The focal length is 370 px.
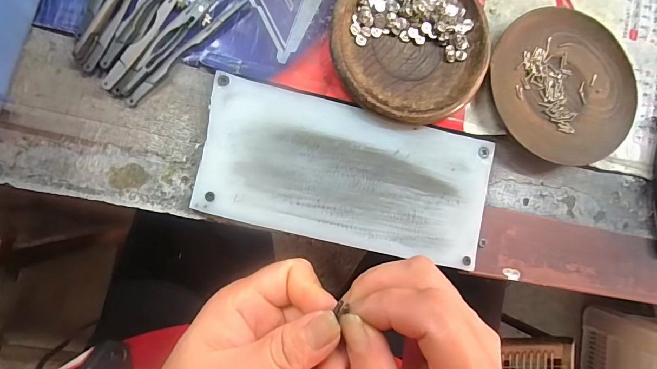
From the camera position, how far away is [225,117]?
24.0 cm

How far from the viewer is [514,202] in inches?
10.88

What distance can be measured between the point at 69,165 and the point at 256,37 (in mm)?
146

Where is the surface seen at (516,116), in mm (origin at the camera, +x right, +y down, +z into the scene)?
(137, -50, 270)

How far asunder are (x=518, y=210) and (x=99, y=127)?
297 mm

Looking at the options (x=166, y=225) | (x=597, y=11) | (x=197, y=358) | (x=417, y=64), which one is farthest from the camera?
(x=166, y=225)

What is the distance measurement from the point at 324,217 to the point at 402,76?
0.11 meters

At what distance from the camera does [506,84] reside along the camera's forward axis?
0.27 metres

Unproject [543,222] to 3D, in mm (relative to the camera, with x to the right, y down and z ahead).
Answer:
(161, 29, 277)

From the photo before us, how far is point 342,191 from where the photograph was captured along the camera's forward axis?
24.9 centimetres

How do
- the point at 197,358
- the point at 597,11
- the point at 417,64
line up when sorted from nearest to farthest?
the point at 197,358 < the point at 417,64 < the point at 597,11

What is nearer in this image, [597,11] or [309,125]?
[309,125]

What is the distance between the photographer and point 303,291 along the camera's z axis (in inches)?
7.29

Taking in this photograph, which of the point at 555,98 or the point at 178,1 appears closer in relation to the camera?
the point at 178,1

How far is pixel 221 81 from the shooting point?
0.797 feet

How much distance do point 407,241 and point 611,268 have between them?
6.56 inches

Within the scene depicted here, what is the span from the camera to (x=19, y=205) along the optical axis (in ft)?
2.50

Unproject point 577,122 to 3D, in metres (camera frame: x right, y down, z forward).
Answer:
(0.189, -0.047, 0.280)

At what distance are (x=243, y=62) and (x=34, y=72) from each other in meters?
0.13

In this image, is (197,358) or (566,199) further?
(566,199)

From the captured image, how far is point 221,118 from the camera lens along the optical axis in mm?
240

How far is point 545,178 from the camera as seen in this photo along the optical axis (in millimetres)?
282

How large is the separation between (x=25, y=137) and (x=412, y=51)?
0.26 m
